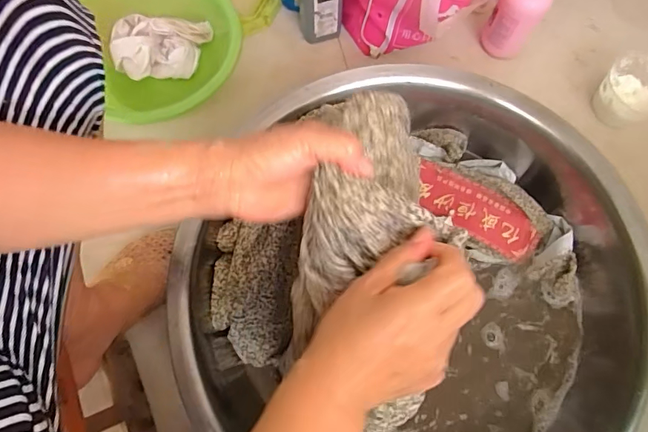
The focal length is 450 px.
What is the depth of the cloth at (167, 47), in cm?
73.6
